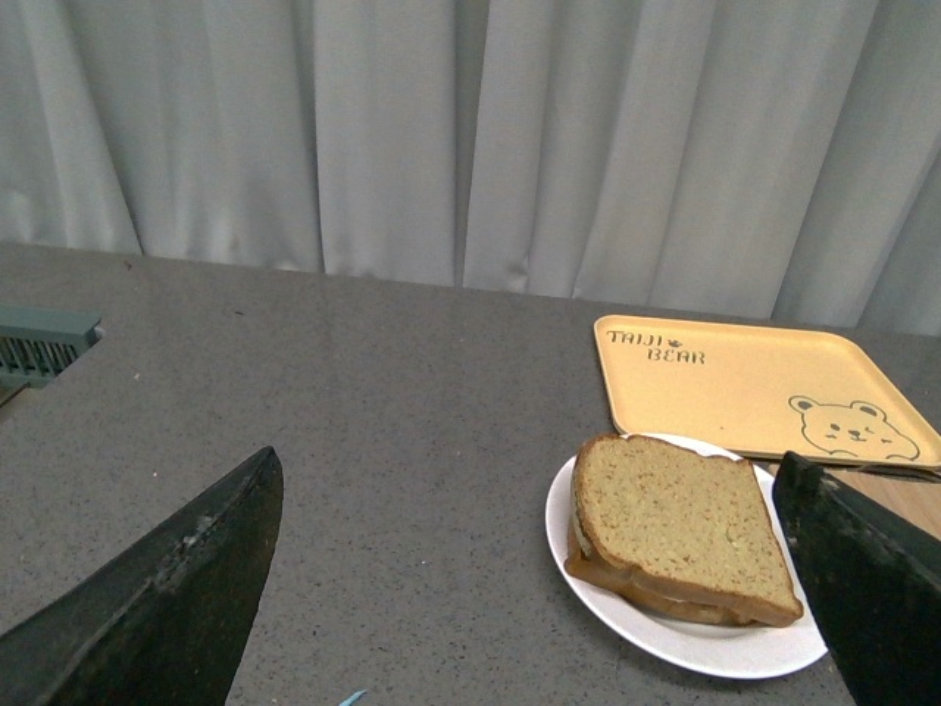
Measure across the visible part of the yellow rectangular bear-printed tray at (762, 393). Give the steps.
True span ≈ 31.4 cm
Edges: (604, 377), (912, 406)
Span in the image = √((912 − 604)² + (406 − 377)²) = 309 px
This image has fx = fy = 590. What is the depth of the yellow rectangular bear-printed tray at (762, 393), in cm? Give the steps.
Distance from the camera = focal length × true span ÷ span in the image = 590 × 31.4 ÷ 309 = 60.0 cm
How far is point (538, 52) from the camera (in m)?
0.600
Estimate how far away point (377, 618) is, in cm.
37.2
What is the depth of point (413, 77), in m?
0.629
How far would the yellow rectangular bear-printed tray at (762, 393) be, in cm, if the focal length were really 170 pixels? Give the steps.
Distance from the camera = focal length × true span ÷ span in the image = 170 × 31.4 ÷ 309 = 17.3 cm
